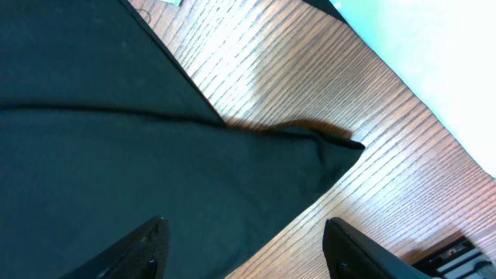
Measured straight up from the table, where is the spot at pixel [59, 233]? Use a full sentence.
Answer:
Measured up from the table, the spot at pixel [59, 233] is at 0.0cm.
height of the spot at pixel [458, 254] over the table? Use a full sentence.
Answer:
Relative to the table, the height of the spot at pixel [458, 254] is 1.6cm.
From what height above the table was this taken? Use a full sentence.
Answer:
The camera is 25.9cm above the table.
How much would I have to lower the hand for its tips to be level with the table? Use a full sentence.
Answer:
To bring its tips level with the table, the hand must descend 18.4cm.
